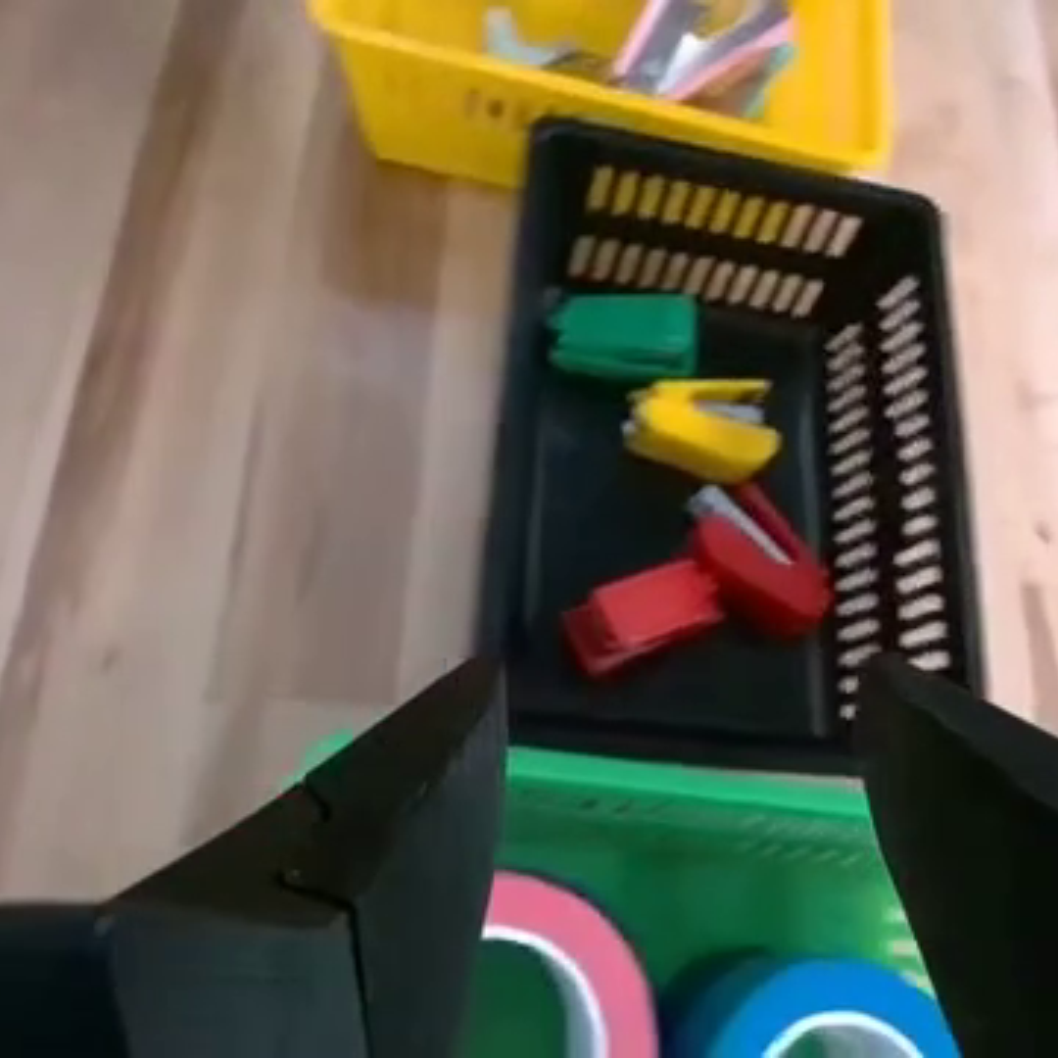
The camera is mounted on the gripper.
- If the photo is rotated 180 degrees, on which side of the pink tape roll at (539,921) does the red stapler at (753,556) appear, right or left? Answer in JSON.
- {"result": "left"}
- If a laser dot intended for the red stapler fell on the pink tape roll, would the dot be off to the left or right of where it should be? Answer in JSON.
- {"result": "left"}
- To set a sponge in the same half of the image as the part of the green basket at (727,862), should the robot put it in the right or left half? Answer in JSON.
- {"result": "right"}
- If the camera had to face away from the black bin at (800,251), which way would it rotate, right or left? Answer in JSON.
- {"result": "left"}
